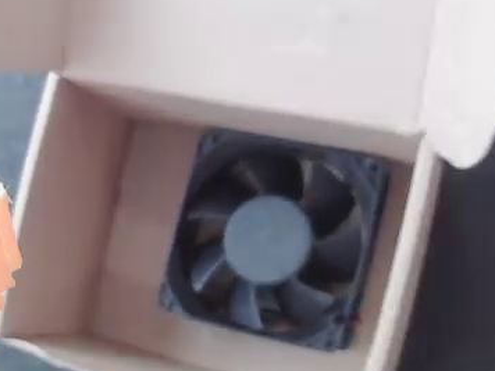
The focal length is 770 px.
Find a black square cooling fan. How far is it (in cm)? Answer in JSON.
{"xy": [273, 236], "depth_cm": 35.3}
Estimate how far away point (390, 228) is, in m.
0.370
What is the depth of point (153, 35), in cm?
31.9
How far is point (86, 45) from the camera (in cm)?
33.0
